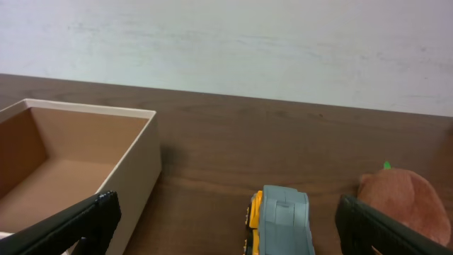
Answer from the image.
### how far do I still have to push forward to be even with the brown plush toy seen at (398, 202)
Use a full sentence.
For the fingertips to be even with the brown plush toy seen at (398, 202), the arm must advance 10.3 cm.

### State the lateral offset of the brown plush toy seen at (398, 202) with respect to the gripper tips. Use a full sentence.
The side offset from the fingertips to the brown plush toy seen at (398, 202) works out to 17.2 cm to the right.

